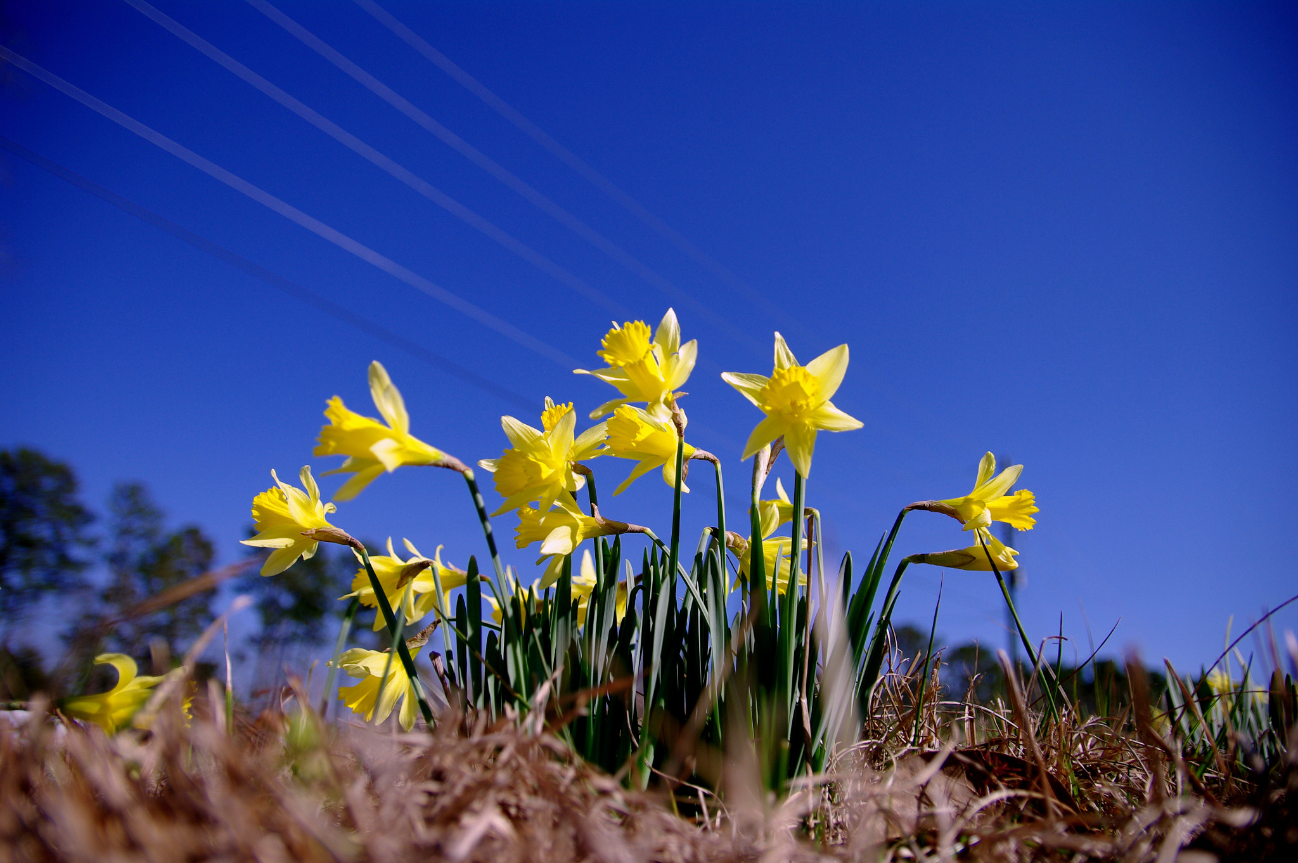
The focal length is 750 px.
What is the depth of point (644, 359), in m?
0.381
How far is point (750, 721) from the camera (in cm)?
33.7
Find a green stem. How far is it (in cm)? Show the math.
Location: (500, 574)
Opposite edges: (469, 467), (521, 670)
Span in pixels = √((521 - 469)² + (670 - 467)²) = 210 px
True span ≈ 9.1 cm
Distance = focal length · true span / span in pixels = 750 · 9.1 / 210 = 32.5 cm
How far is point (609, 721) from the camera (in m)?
0.350
